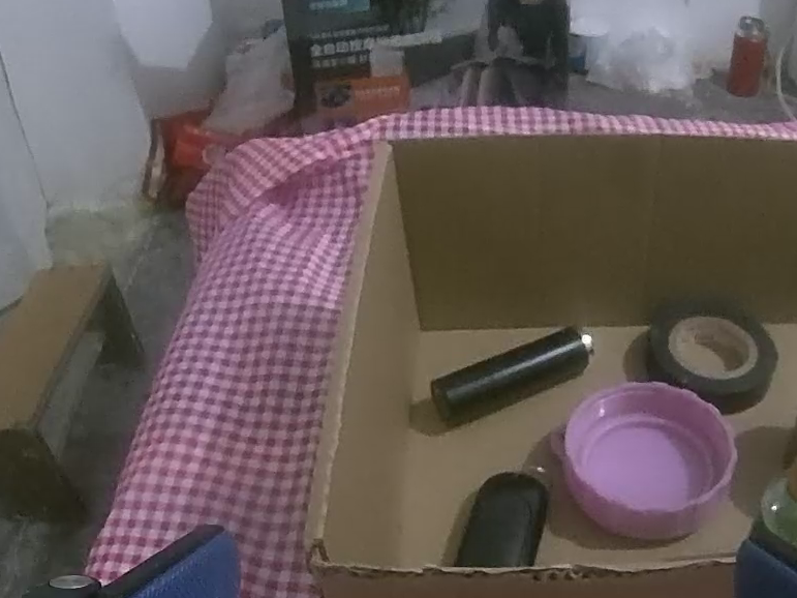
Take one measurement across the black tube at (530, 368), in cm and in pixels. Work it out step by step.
Actual span ~ 8.1 cm
Endpoints: (433, 408), (592, 344)
Span in pixels = sqrt((592 - 433)**2 + (408 - 344)**2) = 171 px
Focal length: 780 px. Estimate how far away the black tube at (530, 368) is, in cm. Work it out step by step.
Depth = focal length * actual span / span in pixels = 780 * 8.1 / 171 = 36.9 cm
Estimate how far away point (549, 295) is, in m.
0.39
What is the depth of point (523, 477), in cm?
31.8
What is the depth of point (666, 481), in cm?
31.8
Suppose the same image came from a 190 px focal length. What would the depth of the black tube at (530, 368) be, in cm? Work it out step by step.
Depth = focal length * actual span / span in pixels = 190 * 8.1 / 171 = 9.0 cm
